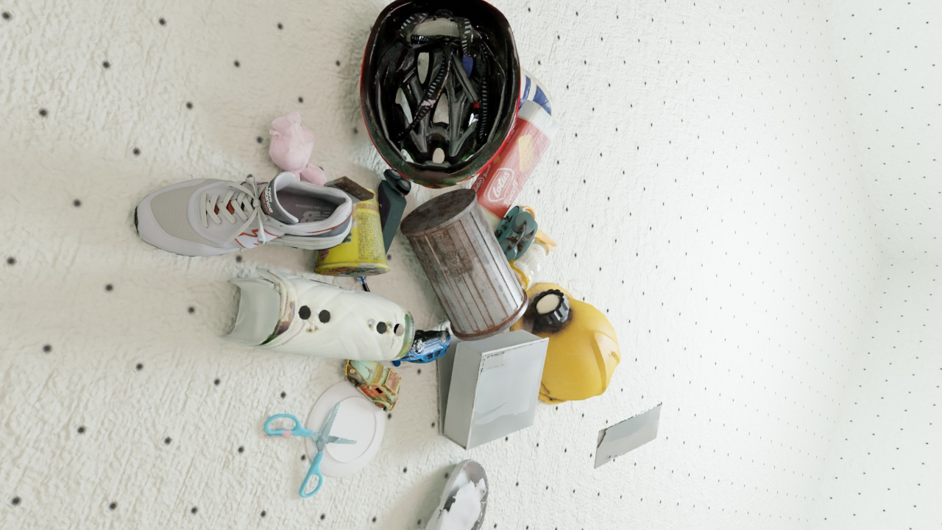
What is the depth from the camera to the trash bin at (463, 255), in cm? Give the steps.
Opposite edges: (431, 198), (499, 332)
Real span across the line of sight ≈ 22.8 cm
Span in pixels = sqrt((499 - 431)^2 + (332 - 198)^2) = 150 px
Focal length ≈ 680 px
Distance from the camera = focal length * real span / span in pixels = 680 * 22.8 / 150 = 103.4 cm
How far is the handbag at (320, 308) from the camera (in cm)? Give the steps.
Opposite edges: (238, 302), (414, 336)
Real span across the line of sight ≈ 22.0 cm
Span in pixels = sqrt((414 - 238)^2 + (336 - 302)^2) = 179 px
Distance from the camera = focal length * real span / span in pixels = 680 * 22.0 / 179 = 83.6 cm
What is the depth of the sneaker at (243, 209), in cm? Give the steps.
Opposite edges: (135, 219), (353, 206)
Real span across the line of sight ≈ 24.2 cm
Span in pixels = sqrt((353 - 135)^2 + (219 - 206)^2) = 218 px
Distance from the camera = focal length * real span / span in pixels = 680 * 24.2 / 218 = 75.5 cm
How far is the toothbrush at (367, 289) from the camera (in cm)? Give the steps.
Opposite edges: (360, 276), (398, 365)
Real span across the line of sight ≈ 14.0 cm
Span in pixels = sqrt((398 - 360)^2 + (365 - 276)^2) = 97 px
Distance from the camera = focal length * real span / span in pixels = 680 * 14.0 / 97 = 98.1 cm
